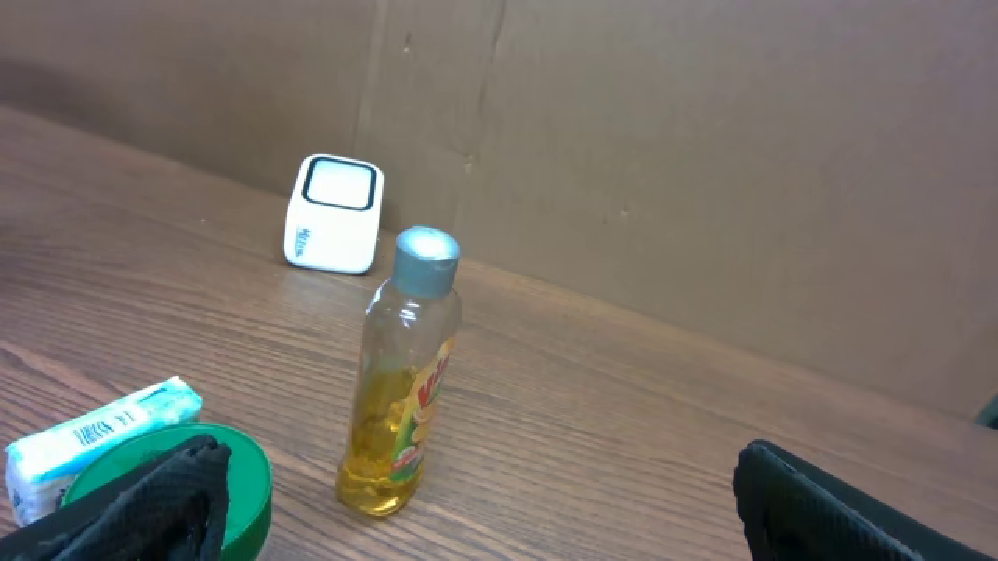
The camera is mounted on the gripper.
Relative to my fingers, the green-lidded jar at pixel (251, 476) is on my left.
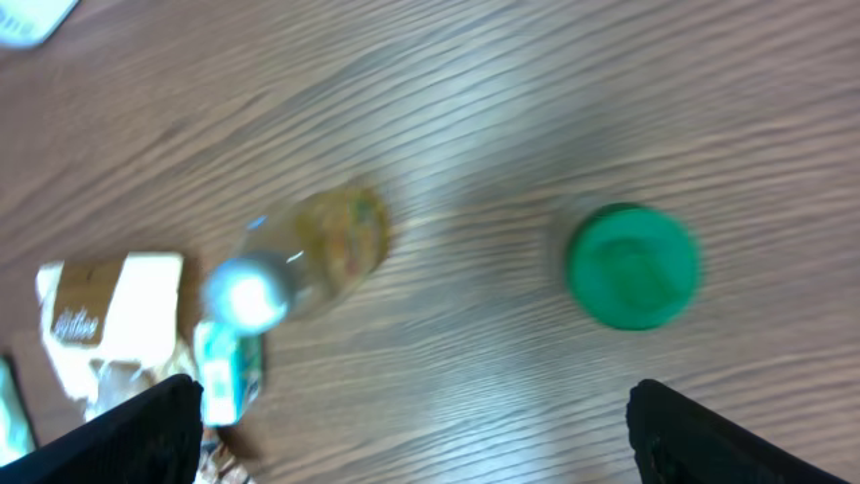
Relative to my fingers, the bottle at pixel (312, 249) is on my left.
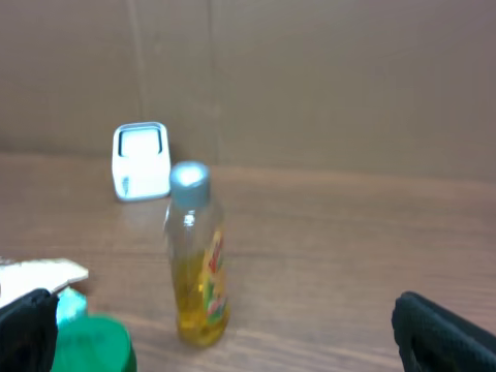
Relative to my fingers, the bottle at pixel (193, 218) is on my left.
